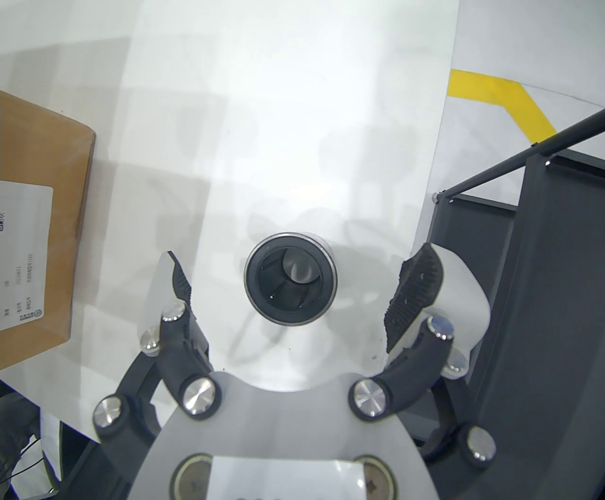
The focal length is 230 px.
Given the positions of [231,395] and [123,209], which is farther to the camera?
[123,209]

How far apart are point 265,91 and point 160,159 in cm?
11.4

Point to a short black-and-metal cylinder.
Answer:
(289, 284)

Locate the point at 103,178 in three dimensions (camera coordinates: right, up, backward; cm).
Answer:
(-19.4, 6.2, -21.8)

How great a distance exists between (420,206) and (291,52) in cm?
16.4

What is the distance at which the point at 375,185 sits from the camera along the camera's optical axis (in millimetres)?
172

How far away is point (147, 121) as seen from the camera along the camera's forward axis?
0.207m

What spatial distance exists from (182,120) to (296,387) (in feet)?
0.850

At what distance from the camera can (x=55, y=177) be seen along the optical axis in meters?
0.188

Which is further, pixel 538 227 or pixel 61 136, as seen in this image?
pixel 538 227

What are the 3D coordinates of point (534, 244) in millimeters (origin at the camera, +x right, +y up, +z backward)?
(378, -7, -325)

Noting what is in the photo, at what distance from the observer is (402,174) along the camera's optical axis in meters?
0.168

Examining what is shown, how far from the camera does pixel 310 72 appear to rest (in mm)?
179

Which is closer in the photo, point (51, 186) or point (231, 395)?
point (231, 395)

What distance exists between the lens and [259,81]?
7.34 inches

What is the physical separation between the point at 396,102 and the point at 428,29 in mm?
65

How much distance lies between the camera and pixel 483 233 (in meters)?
0.674

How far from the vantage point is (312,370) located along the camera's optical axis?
189 mm
